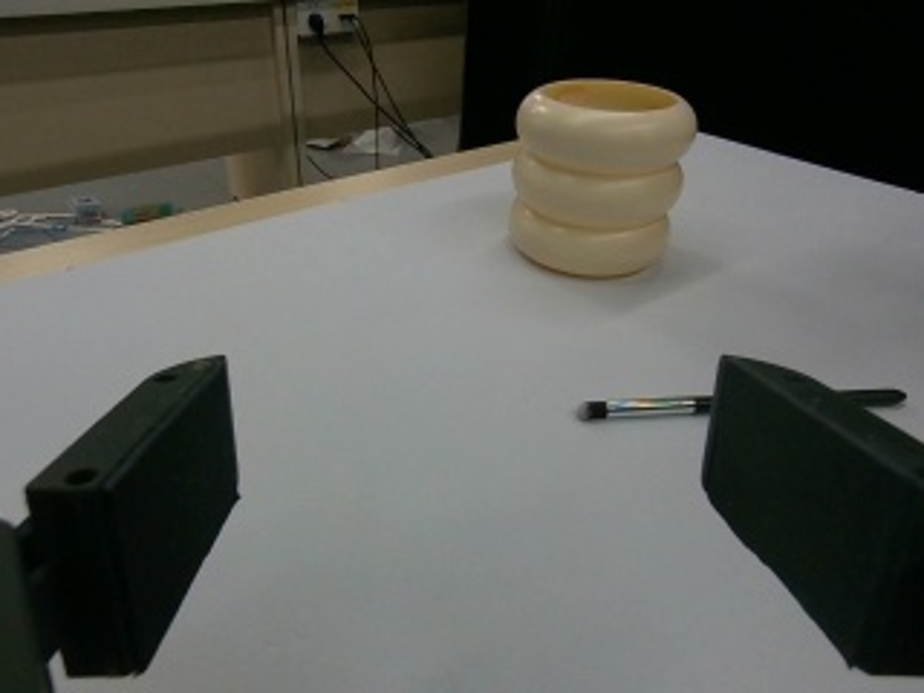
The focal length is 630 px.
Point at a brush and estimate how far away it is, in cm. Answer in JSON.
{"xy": [680, 405], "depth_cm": 28.7}
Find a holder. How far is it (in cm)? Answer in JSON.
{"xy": [602, 174], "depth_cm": 35.0}
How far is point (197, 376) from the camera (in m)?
0.09
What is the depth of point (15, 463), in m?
0.25
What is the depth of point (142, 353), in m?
0.32
